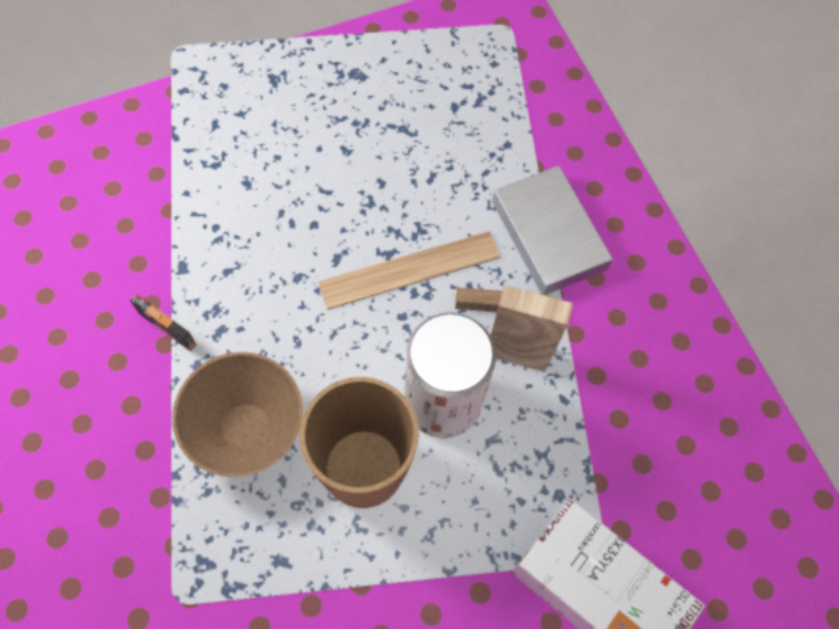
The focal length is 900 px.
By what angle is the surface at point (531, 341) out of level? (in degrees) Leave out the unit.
90
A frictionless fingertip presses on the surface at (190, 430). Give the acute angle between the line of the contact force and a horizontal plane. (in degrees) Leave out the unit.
33
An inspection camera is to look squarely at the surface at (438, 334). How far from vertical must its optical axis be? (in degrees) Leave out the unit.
0
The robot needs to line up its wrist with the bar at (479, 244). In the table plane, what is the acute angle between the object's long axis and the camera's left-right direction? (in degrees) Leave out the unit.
19
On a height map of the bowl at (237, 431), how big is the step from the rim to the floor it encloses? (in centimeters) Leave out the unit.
4
